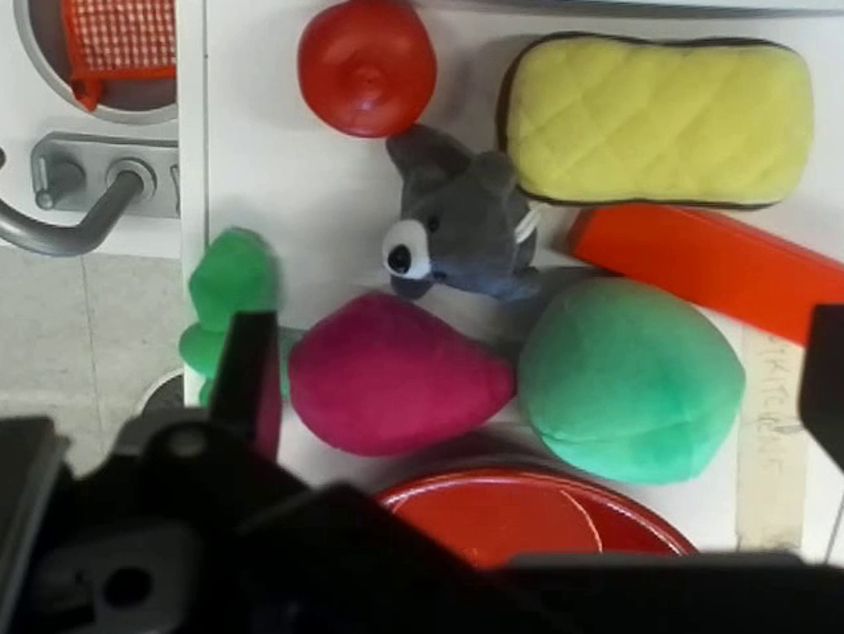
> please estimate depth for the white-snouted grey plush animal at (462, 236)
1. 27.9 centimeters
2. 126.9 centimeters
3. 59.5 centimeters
1
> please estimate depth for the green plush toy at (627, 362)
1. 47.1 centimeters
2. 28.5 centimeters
2
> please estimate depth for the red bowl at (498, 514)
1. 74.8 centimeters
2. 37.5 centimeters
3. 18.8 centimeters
2
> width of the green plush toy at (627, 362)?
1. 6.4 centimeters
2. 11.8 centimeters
1
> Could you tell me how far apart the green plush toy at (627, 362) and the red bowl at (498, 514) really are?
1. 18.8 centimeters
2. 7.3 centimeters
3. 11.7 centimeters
3
